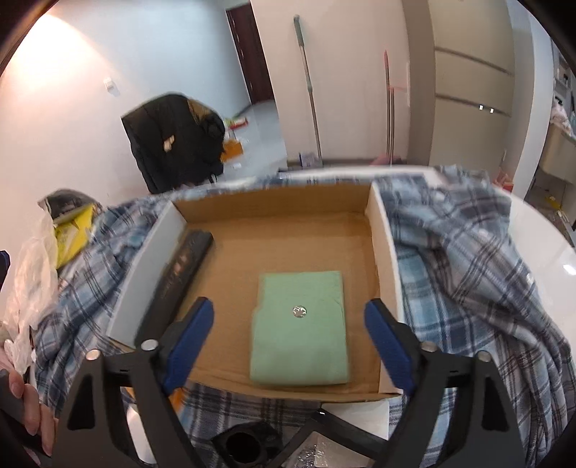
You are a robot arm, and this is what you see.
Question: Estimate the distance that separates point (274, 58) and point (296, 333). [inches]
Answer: 62.2 inches

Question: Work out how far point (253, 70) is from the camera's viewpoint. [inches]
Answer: 124.5 inches

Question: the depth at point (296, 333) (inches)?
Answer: 6.3 inches

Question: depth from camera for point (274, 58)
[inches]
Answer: 42.9 inches

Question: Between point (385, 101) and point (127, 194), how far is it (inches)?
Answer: 83.9 inches

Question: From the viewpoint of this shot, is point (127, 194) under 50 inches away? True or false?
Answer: False

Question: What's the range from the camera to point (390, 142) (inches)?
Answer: 47.3 inches

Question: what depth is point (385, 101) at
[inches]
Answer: 45.4 inches

